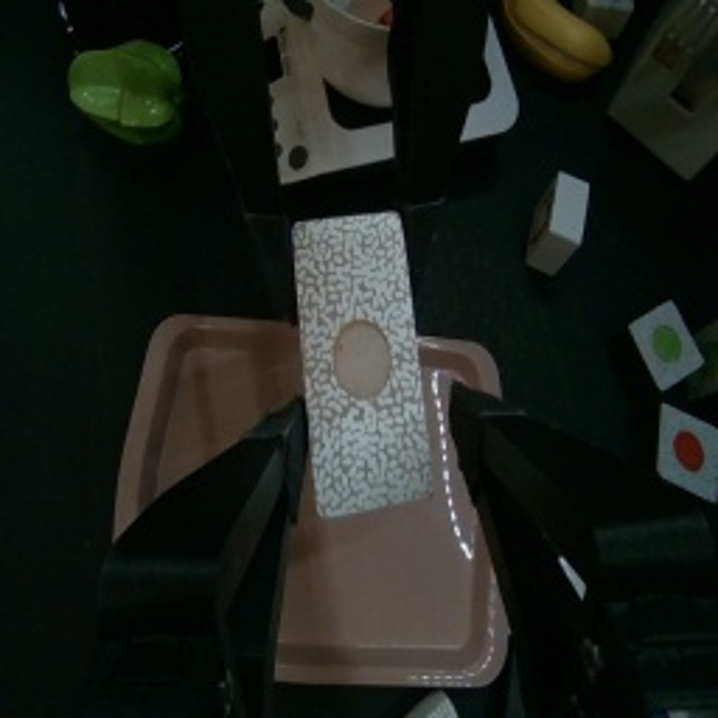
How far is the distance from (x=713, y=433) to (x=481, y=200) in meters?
0.18

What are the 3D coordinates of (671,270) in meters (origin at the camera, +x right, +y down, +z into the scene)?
(0.226, -0.048, 0.314)

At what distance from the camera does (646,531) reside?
2.83 inches

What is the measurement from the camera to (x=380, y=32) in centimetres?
25.8

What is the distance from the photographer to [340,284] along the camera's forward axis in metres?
0.14

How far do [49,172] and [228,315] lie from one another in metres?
0.16

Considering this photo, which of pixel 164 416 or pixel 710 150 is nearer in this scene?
pixel 164 416

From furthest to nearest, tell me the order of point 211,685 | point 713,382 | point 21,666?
point 713,382 → point 21,666 → point 211,685

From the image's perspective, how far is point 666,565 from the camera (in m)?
0.07

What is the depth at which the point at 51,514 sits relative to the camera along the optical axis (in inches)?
9.66

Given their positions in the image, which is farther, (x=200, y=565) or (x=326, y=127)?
(x=326, y=127)

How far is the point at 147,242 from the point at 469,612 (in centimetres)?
26.9

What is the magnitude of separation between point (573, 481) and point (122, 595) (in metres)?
0.08

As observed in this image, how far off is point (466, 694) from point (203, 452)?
18.1cm

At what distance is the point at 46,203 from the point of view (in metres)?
0.30

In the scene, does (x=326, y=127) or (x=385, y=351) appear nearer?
(x=385, y=351)

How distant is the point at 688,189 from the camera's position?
0.34 meters

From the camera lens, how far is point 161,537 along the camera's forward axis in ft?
0.24

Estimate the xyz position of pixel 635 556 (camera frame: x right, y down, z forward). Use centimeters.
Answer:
(4.5, 2.4, 7.1)

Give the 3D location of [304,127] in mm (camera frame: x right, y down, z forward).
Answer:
(-34, -111, 279)

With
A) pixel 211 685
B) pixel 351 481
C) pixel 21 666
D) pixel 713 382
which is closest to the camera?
pixel 211 685

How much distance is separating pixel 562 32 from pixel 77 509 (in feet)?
1.34

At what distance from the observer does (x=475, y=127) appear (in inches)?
11.59
